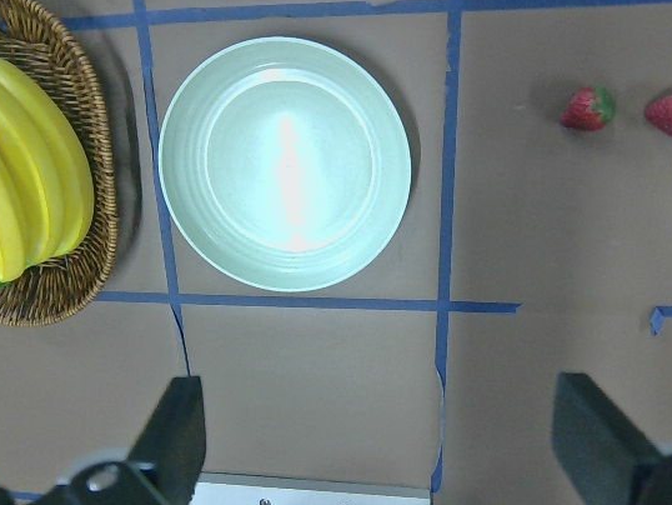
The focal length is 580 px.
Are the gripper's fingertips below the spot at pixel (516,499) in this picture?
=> no
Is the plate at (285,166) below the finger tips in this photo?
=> no
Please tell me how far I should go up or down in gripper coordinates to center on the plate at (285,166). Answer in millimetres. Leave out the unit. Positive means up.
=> 36
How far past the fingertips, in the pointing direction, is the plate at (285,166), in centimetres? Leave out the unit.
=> 32.1
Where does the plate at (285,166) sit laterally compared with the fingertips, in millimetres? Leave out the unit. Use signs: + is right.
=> -59
